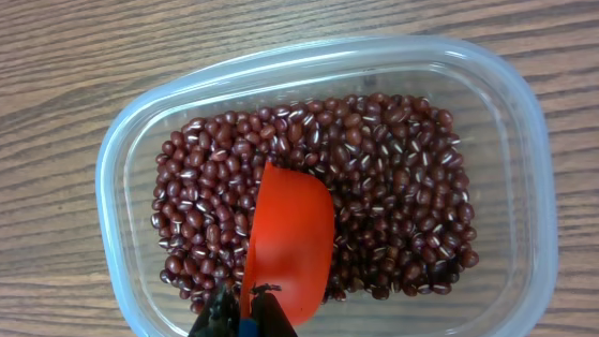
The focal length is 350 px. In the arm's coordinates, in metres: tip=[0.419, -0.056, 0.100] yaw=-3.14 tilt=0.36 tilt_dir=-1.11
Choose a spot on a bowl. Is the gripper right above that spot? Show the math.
Bowl: at (481, 328)
Spot straight below the gripper: (261, 285)
Error right in the picture ≈ 0.074 m
Error up in the picture ≈ -0.018 m
Picture right, in the arm's axes = (cos(yaw), sin(yaw)) = (cos(-3.14), sin(-3.14)) = (-1.000, -0.002)
Picture up, in the arm's axes = (-sin(yaw), cos(yaw)) = (0.002, -1.000)
Move = error right × picture right + error up × picture up = 0.074 × (-1.000, -0.002) + (-0.018) × (0.002, -1.000) = (-0.074, 0.018) m
Goal = tip + move = (0.419, -0.056) + (-0.074, 0.018) = (0.345, -0.038) m
Distance to move = √((-0.074)² + 0.018²) = 0.076 m
Lined up (within 0.02 m)? 0.076 ≥ 0.02, so no
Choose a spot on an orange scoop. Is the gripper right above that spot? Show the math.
Orange scoop: at (293, 230)
Spot straight below the gripper: (261, 285)
Error right in the picture ≈ 0.009 m
Error up in the picture ≈ 0.017 m
Picture right, in the arm's axes = (cos(yaw), sin(yaw)) = (cos(-3.14), sin(-3.14)) = (-1.000, -0.002)
Picture up, in the arm's axes = (-sin(yaw), cos(yaw)) = (0.002, -1.000)
Move = error right × picture right + error up × picture up = 0.009 × (-1.000, -0.002) + 0.017 × (0.002, -1.000) = (-0.009, -0.017) m
Goal = tip + move = (0.419, -0.056) + (-0.009, -0.017) = (0.410, -0.073) m
Distance to move = √((-0.009)² + (-0.017)²) = 0.019 m
Lined up (within 0.02 m)? 0.019 < 0.02, so yes
